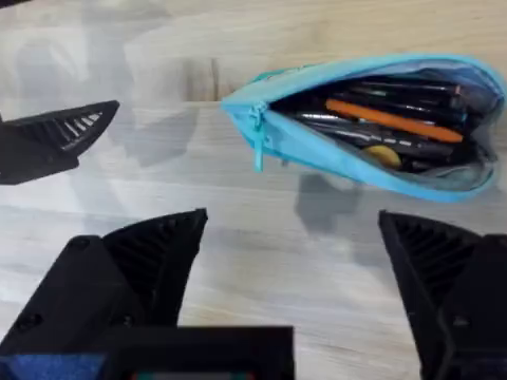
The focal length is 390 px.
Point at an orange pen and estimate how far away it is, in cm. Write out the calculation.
Location: (386, 119)
Edges: (325, 103), (462, 139)
Apparent span = √((462 − 325)² + (139 − 103)²) = 142 px
Actual span ≈ 11.4 cm
Distance = focal length × actual span ÷ apparent span = 390 × 11.4 ÷ 142 = 31.3 cm
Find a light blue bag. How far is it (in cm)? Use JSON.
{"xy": [458, 184], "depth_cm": 27.5}
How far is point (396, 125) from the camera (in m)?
0.319
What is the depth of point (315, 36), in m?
0.372
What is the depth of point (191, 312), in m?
0.447
